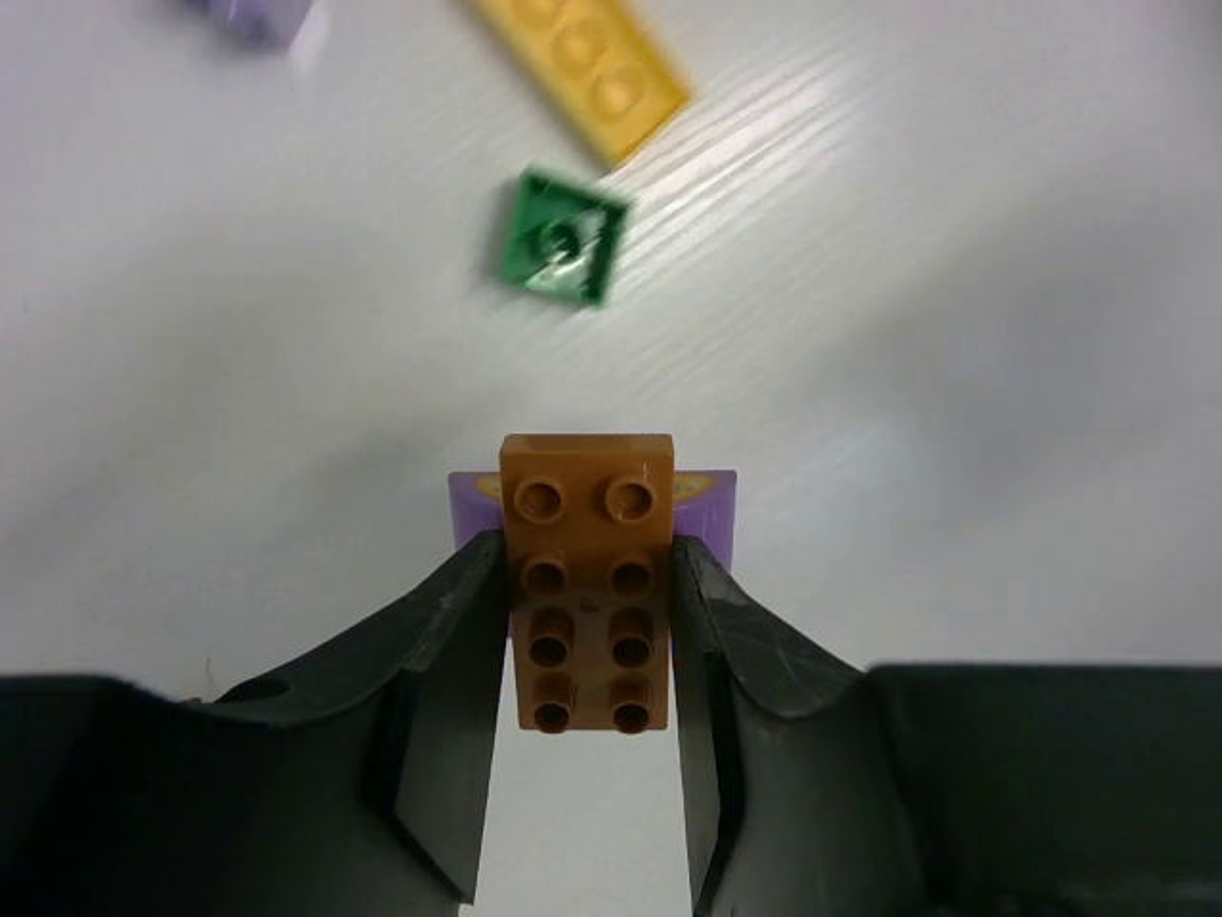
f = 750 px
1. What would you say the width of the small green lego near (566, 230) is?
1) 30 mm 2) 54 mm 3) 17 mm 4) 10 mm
1
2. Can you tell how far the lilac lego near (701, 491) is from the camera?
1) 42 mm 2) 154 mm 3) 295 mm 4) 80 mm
2
